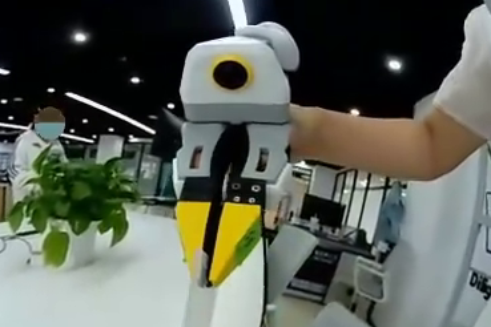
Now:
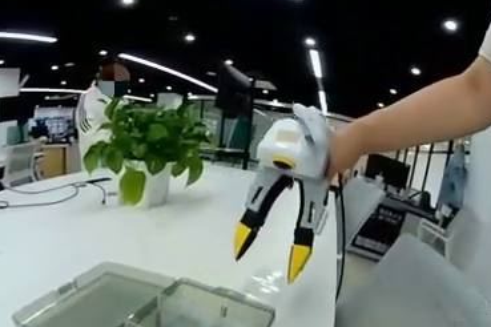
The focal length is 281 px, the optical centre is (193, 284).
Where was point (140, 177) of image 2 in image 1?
[63, 238]
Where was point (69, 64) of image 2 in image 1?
[18, 99]
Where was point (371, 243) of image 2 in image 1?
[307, 285]
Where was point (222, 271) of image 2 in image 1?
out of view
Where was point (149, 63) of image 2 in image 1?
[94, 103]
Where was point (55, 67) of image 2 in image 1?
[4, 100]
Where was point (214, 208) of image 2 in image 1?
[140, 267]
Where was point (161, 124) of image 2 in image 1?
[86, 181]
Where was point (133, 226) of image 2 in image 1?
[55, 292]
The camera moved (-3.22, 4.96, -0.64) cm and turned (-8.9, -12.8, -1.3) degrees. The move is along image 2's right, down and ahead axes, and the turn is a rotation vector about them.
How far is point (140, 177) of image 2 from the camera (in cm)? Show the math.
Match in image 1: (63, 238)
Lens distortion: too large to triangulate
Estimated depth ≈ 64.1 cm
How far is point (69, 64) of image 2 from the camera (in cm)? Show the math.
Match in image 1: (18, 99)
Lens distortion: too large to triangulate
Estimated depth ≈ 366.2 cm
